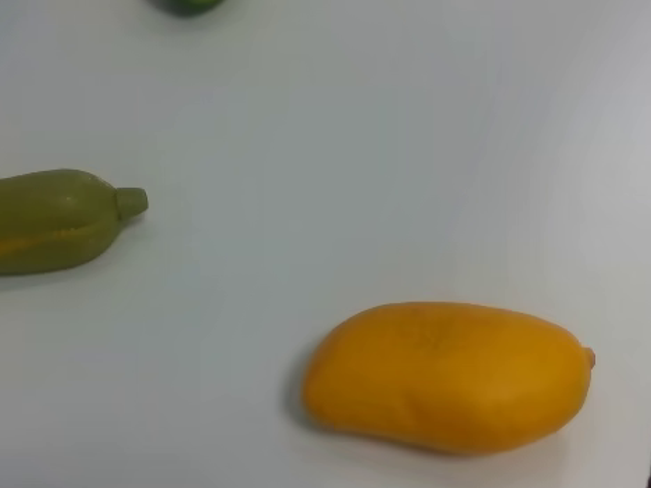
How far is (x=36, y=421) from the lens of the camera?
1.306 ft

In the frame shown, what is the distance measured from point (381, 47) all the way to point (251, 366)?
0.761 ft

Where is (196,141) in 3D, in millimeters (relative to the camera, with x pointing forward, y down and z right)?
(496, -61, -76)

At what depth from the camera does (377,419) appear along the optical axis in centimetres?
34.5

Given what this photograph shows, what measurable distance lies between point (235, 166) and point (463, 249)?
5.43 inches

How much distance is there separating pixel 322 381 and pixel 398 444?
0.184ft

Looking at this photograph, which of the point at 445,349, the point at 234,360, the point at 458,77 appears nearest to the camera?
the point at 445,349

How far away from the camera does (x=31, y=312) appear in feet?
1.422

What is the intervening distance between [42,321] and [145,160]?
4.48 inches

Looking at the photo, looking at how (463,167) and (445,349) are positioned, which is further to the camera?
(463,167)

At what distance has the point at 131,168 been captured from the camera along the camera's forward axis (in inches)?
19.12

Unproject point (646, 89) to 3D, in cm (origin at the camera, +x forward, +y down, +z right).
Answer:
(50.6, -9.0, 18.6)

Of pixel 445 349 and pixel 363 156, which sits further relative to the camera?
pixel 363 156

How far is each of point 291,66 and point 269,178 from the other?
9.0 centimetres

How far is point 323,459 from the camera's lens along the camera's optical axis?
0.383 meters

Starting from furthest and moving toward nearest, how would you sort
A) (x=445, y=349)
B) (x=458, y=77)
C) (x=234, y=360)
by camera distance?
(x=458, y=77) > (x=234, y=360) > (x=445, y=349)

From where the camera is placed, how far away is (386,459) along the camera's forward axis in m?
0.382

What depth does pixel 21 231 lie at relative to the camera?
0.427 metres

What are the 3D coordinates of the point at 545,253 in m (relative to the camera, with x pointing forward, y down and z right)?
(0.444, 0.005, 0.114)

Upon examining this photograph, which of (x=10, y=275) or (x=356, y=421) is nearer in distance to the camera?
(x=356, y=421)

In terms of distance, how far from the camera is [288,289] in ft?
1.427

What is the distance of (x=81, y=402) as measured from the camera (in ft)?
1.322

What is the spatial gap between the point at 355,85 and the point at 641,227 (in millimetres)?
183
